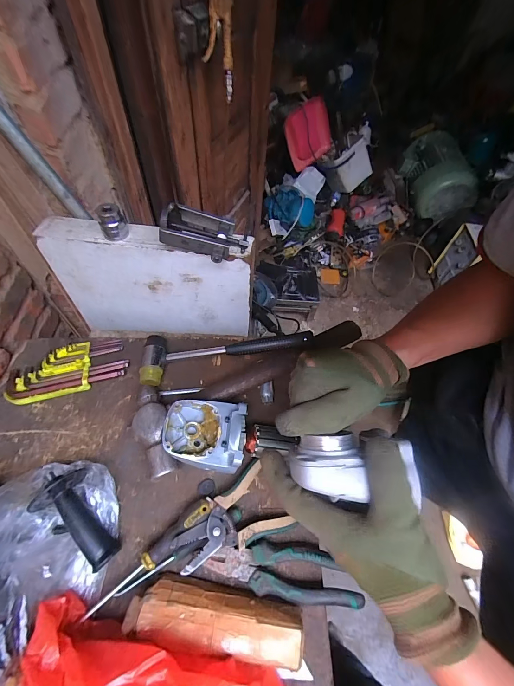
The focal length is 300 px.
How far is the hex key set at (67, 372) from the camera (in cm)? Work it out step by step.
Edges: (4, 392), (130, 361)
True size parallel to the image plane ≈ 20.7 cm
Apparent size = √((130 − 4)² + (392 − 361)²) = 130 px
Depth = focal length × true size ÷ apparent size = 300 × 20.7 ÷ 130 = 47.8 cm
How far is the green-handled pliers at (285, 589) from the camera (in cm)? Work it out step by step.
Edges: (204, 563), (365, 600)
True size parallel to the image plane ≈ 19.2 cm
Apparent size = √((365 − 204)² + (600 − 563)²) = 165 px
Depth = focal length × true size ÷ apparent size = 300 × 19.2 ÷ 165 = 34.9 cm
